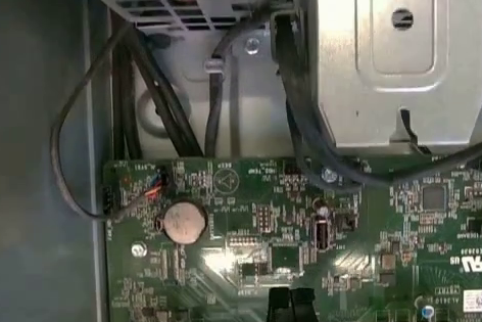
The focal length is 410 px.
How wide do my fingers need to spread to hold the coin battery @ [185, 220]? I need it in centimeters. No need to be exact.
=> 2 cm
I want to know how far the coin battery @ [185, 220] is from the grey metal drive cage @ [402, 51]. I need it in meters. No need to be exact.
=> 0.13 m
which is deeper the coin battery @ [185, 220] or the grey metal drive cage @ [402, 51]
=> the coin battery
